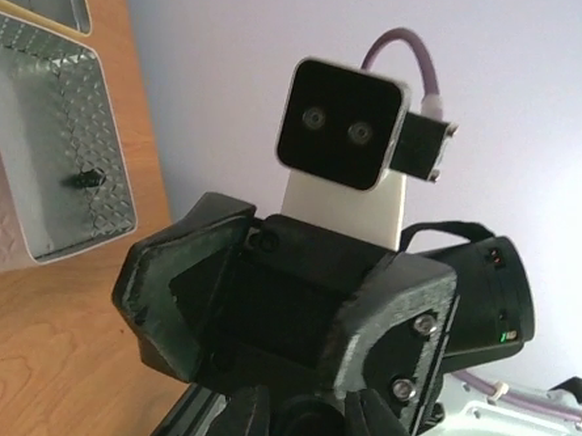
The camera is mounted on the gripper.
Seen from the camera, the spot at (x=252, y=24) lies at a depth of 0.75m.
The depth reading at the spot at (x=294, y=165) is 0.20m.
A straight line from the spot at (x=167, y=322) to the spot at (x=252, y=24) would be 0.68m long.
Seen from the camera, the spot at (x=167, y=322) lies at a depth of 0.14m.
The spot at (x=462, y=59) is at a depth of 0.72m.
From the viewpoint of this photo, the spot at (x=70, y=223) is 0.46m away.
